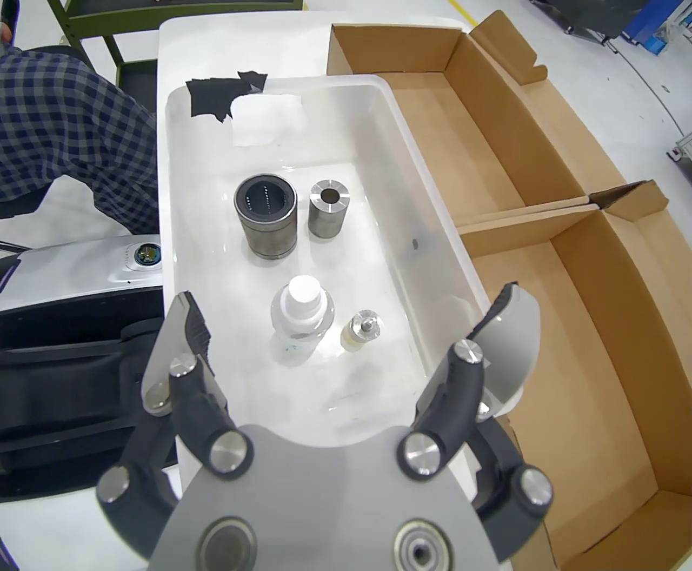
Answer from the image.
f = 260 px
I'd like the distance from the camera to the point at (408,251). It's roughly 245 mm from the lens.
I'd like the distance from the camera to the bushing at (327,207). It's roughly 236 mm from the lens.
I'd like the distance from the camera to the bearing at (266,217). It's roughly 205 mm from the lens.
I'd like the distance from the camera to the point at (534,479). It's roughly 63 mm from the lens.
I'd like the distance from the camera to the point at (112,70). It's roughly 1066 mm from the lens.
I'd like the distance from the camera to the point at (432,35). It's roughly 353 mm from the lens.
